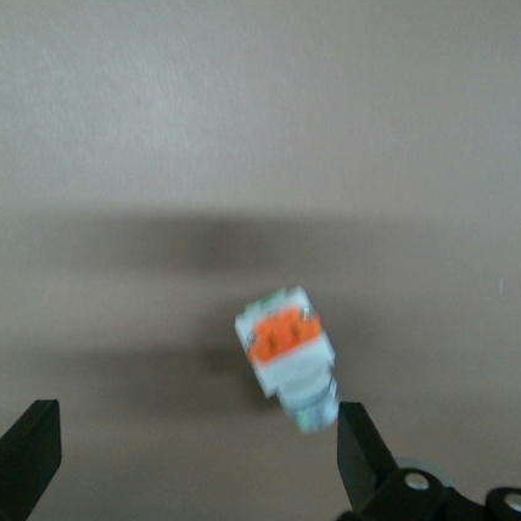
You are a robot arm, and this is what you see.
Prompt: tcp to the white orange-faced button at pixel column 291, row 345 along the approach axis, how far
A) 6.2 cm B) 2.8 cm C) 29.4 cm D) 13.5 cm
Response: A)

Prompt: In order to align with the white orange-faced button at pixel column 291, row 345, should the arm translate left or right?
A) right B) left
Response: A)

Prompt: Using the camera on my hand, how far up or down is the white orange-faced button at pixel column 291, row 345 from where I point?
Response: up by 0.4 cm

